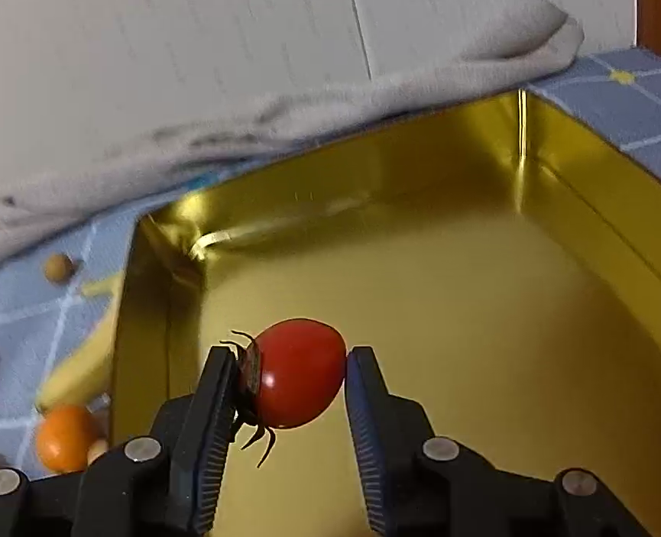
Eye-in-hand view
Work out how far the point at (456, 328) is from the camera's viewpoint. Roughly is fine.
Approximately 23cm
how far between the point at (482, 231) and the point at (373, 62)
Roughly is fine.
Approximately 22cm
Give the range difference of the point at (278, 270) relative to the point at (322, 483). Roughly is fine.
Approximately 10cm
